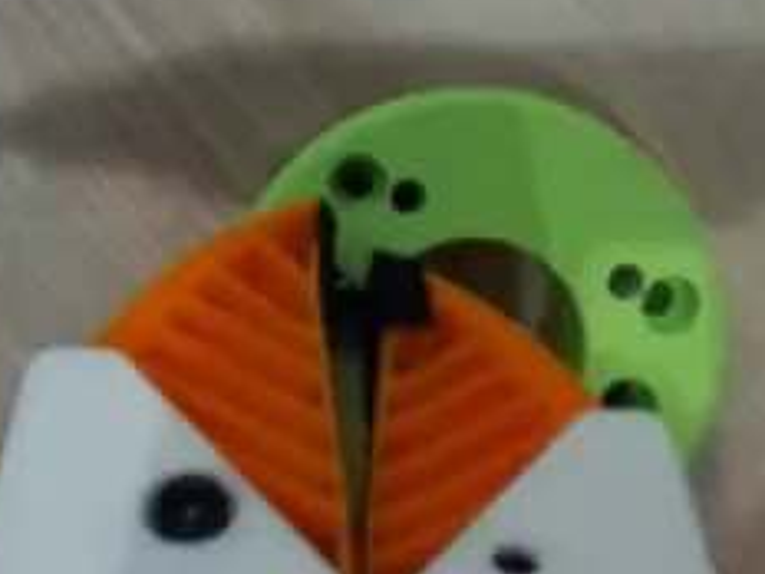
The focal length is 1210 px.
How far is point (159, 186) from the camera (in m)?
0.221
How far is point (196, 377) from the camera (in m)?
0.164
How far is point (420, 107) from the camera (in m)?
0.197
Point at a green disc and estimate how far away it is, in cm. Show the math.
Pixel: (463, 163)
Edges: (336, 125), (723, 332)
Apparent span = sqrt((723 - 336)**2 + (332 - 125)**2) = 439 px
Physical span ~ 7.2 cm
Depth = focal length * physical span / apparent span = 1210 * 7.2 / 439 = 19.8 cm
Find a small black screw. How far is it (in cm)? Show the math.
Pixel: (192, 506)
Edges: (146, 508), (235, 508)
Apparent span = 235 - 146 = 89 px
Physical span ~ 1.0 cm
Depth = focal length * physical span / apparent span = 1210 * 1.0 / 89 = 13.6 cm
